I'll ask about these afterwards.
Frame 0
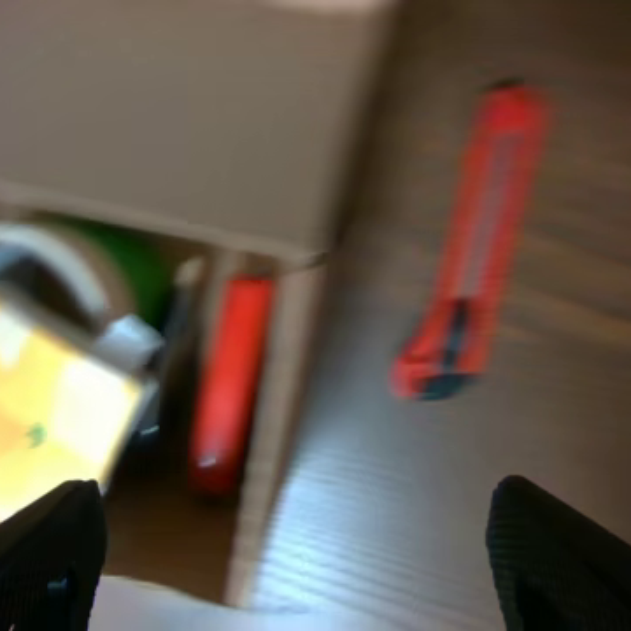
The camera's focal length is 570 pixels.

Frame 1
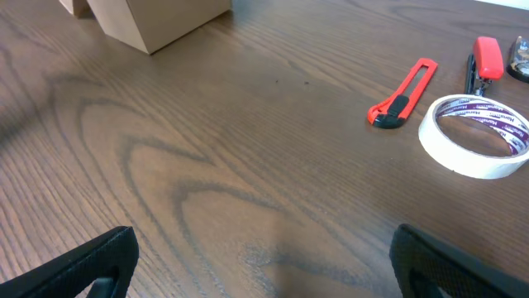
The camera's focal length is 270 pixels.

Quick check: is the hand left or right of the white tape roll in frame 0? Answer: right
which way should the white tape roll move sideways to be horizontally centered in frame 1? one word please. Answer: left
